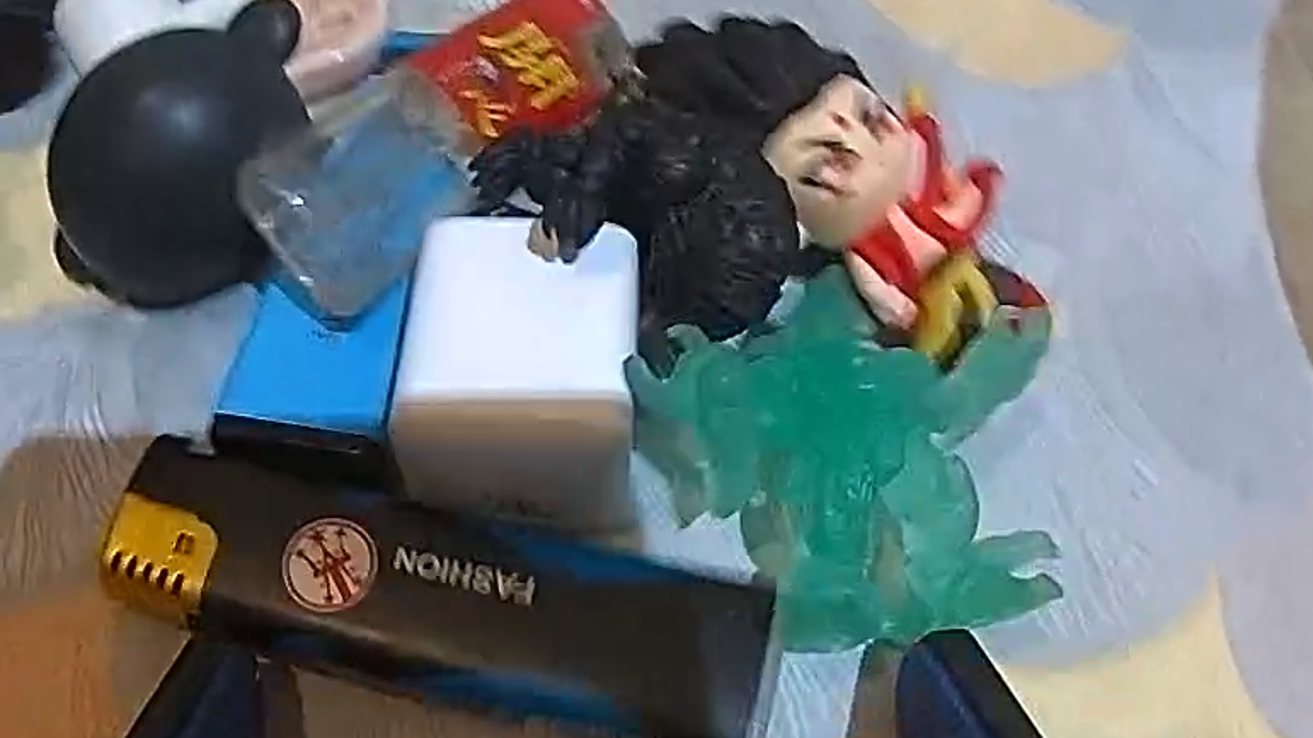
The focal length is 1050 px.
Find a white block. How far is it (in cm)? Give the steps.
Pixel: (518, 372)
Endpoints: (508, 516), (518, 219)
Size in the image = √((518 - 508)² + (516 - 219)²) = 297 px
Actual size ≈ 3.5 cm
Distance from the camera = focal length × actual size / size in the image = 1050 × 3.5 / 297 = 12.4 cm
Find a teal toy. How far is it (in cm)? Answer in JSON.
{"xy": [835, 457], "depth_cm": 11.7}
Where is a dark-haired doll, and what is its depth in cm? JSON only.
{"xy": [726, 157], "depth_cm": 12.5}
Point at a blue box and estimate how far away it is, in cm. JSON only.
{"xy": [303, 386], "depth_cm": 12.9}
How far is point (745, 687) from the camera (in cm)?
11.1
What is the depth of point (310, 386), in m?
0.129
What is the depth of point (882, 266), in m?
0.133
